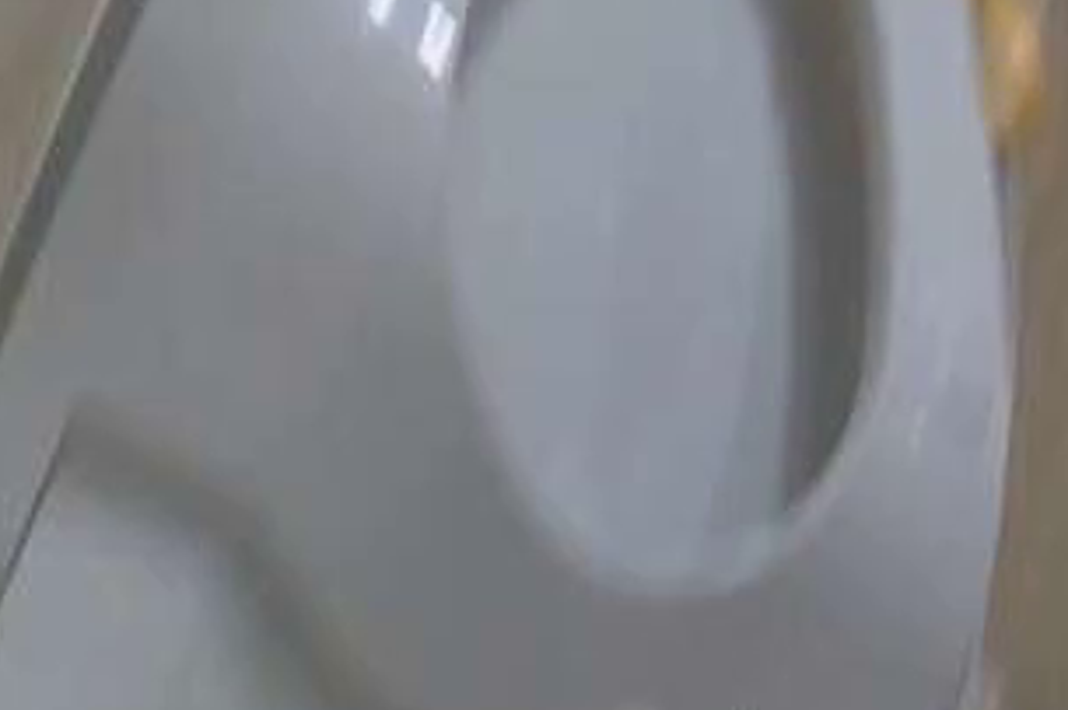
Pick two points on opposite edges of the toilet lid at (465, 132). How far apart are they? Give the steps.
Actual span: about 36.7 cm
Endpoints: (112, 4), (1007, 328)
Apparent span = sqrt((1007 - 112)^2 + (328 - 4)^2) = 952 px
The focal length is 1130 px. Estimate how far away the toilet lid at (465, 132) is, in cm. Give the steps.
Depth = focal length * actual span / apparent span = 1130 * 36.7 / 952 = 43.6 cm
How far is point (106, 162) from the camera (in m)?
0.32
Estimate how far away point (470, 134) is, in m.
0.46
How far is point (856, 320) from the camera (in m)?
0.51
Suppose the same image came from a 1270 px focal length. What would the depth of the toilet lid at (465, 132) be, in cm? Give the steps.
Depth = focal length * actual span / apparent span = 1270 * 36.7 / 952 = 49.0 cm
